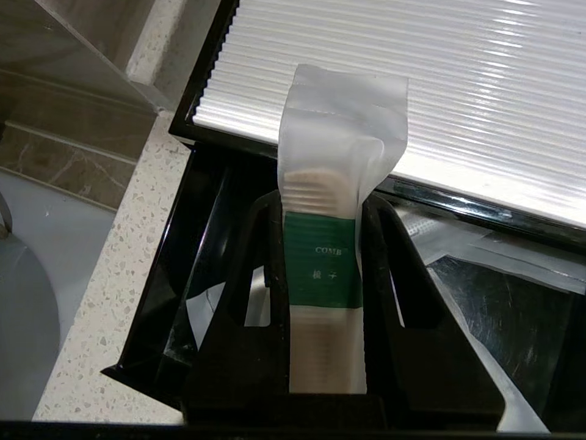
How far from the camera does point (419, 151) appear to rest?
0.534 feet

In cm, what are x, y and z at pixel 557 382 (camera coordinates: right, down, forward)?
(12.2, 7.5, 18.1)

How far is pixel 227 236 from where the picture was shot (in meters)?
0.228

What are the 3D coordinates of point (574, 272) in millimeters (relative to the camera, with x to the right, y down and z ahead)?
(128, 24, 180)

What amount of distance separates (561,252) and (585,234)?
0.039 metres

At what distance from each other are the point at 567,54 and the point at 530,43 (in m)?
0.015

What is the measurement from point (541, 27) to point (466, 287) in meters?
0.118

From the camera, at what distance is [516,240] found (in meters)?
0.187

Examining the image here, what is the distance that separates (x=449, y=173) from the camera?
0.521 feet

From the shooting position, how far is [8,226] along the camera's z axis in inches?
22.32

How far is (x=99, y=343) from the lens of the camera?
0.797 ft

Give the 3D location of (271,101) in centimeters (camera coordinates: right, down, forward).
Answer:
(-1.0, -5.3, 18.0)

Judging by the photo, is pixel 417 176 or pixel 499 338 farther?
pixel 499 338

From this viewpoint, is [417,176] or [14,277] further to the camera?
[14,277]

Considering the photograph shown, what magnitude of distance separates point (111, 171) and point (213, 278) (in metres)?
0.423

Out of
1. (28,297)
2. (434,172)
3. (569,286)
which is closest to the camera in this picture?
(434,172)

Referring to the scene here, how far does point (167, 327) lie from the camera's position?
0.221 meters

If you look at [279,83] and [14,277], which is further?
[14,277]

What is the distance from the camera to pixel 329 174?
0.116 m

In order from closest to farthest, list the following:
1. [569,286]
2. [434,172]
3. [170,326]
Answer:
[434,172], [569,286], [170,326]

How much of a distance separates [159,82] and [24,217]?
0.454 metres

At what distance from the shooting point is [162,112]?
265 millimetres

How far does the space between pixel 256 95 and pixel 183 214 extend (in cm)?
7.1
